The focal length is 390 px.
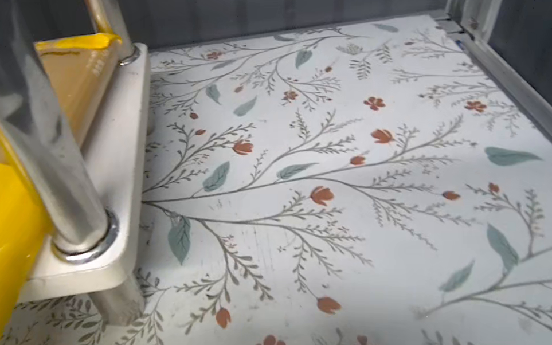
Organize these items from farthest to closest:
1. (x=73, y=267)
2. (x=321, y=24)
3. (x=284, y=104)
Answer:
(x=321, y=24) > (x=284, y=104) > (x=73, y=267)

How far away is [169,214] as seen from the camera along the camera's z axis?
25.9 cm

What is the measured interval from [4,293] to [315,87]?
28.5cm

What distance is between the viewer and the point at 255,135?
0.313m

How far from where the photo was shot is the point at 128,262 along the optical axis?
0.167m

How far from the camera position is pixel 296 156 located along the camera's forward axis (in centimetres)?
29.5

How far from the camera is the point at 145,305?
214 millimetres

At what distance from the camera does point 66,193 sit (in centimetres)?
13.8

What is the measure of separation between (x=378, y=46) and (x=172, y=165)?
238mm

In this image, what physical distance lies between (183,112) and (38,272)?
0.206 m

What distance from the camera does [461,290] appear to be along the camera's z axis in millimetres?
221

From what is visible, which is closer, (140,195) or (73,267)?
(73,267)

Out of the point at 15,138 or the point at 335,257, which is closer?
the point at 15,138

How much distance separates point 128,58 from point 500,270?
266 millimetres

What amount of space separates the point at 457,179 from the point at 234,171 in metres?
0.151

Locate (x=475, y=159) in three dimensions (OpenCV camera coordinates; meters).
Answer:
(0.134, -0.009, 0.288)

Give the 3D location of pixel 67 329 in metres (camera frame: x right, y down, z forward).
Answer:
(-0.117, 0.082, 0.203)

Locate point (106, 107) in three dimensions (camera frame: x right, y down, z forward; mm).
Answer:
(-110, -39, 235)

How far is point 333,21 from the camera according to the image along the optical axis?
47.5cm

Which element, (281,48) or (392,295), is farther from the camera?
(281,48)

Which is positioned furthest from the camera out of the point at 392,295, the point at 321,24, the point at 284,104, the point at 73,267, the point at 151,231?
the point at 321,24

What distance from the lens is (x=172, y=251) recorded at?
0.239 m

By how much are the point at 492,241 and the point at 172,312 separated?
0.186 m
